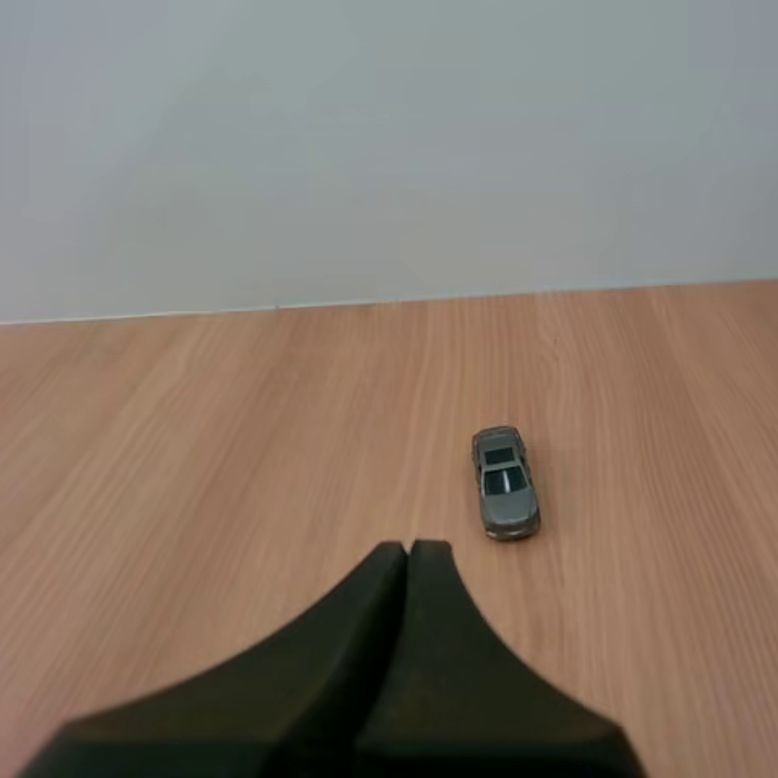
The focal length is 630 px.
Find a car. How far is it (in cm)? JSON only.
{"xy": [509, 511], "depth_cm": 28.0}
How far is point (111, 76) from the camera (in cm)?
39.4
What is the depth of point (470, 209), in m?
0.45
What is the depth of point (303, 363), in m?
0.42
